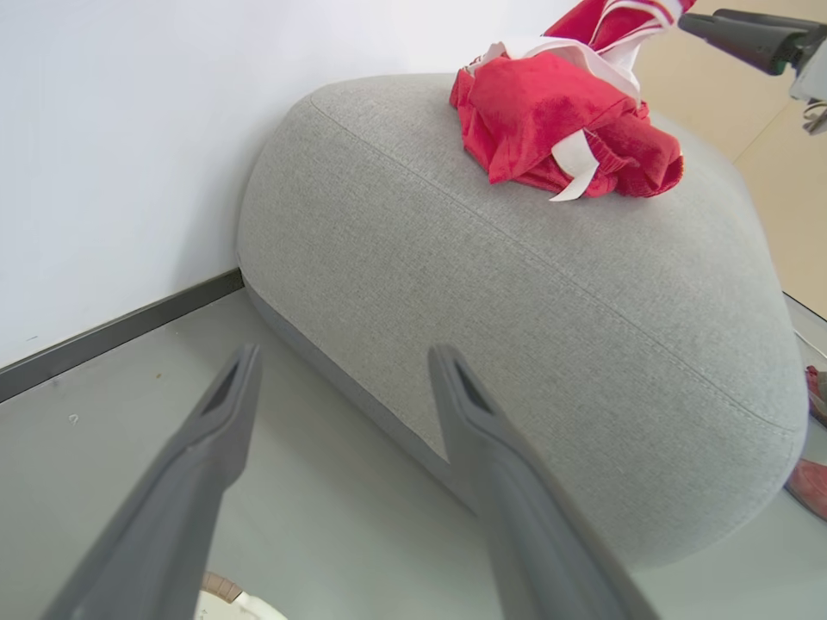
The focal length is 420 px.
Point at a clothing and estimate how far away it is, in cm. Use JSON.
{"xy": [552, 128], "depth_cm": 31.4}
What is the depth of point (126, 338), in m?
0.51
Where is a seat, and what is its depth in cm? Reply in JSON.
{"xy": [534, 300], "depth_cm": 32.4}
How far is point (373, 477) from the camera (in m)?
0.50
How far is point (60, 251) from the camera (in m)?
0.38
